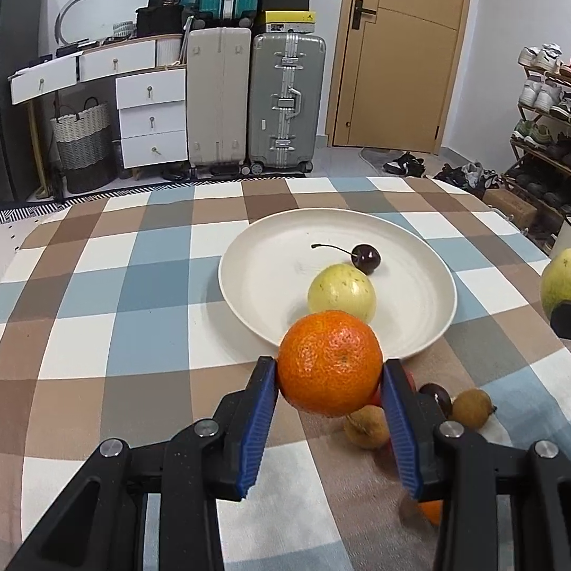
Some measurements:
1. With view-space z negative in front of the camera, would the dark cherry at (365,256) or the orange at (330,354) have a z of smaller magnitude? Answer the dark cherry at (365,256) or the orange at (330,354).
the orange
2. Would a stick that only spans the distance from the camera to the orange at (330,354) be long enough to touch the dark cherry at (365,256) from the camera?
no
